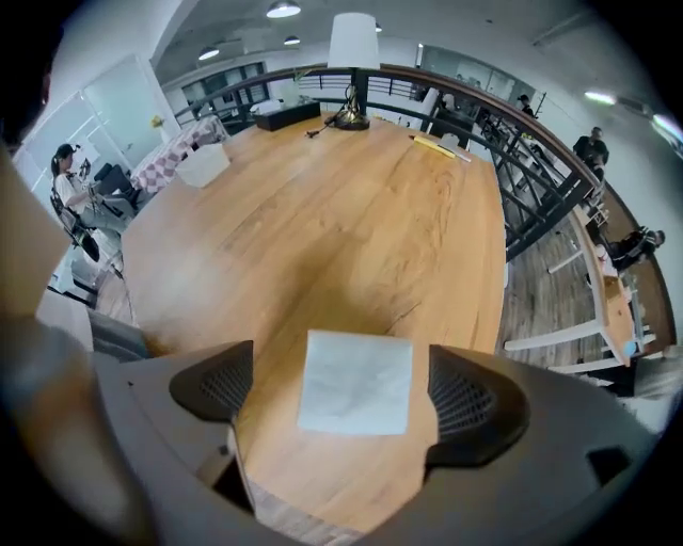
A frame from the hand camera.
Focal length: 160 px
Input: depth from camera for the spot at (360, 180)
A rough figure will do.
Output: Close to 32 cm.
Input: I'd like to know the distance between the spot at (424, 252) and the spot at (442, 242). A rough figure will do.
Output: roughly 5 cm
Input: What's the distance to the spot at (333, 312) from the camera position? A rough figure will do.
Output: Its depth is about 21 cm.
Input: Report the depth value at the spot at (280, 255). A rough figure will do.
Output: Around 24 cm.
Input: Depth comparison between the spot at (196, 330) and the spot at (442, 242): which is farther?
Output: That would be the spot at (442, 242).
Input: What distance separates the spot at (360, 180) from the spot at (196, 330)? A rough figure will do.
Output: Roughly 41 cm in a straight line.
